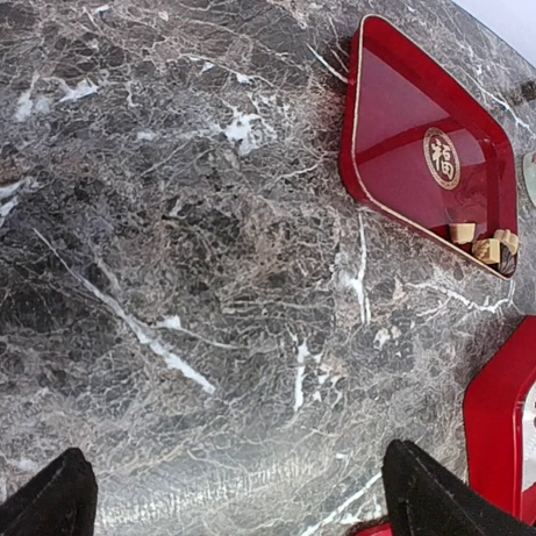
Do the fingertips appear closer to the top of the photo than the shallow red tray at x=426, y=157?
No.
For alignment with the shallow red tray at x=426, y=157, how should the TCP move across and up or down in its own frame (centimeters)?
Move the gripper 15.4 centimeters right and 4.4 centimeters up.
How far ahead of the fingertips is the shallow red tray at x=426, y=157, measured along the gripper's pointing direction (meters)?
Estimated 0.237 meters.
